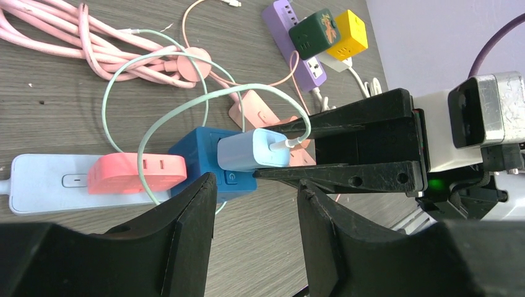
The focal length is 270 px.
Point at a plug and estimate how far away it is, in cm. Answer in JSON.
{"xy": [252, 150], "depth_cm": 19.6}
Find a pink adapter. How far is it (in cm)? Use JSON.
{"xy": [136, 173], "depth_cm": 19.0}
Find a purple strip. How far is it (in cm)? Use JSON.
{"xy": [281, 29], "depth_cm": 44.7}
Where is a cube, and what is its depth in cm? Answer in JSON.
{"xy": [201, 158], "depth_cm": 22.1}
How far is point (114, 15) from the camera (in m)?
0.285
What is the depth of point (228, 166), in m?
0.219
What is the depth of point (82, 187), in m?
0.214
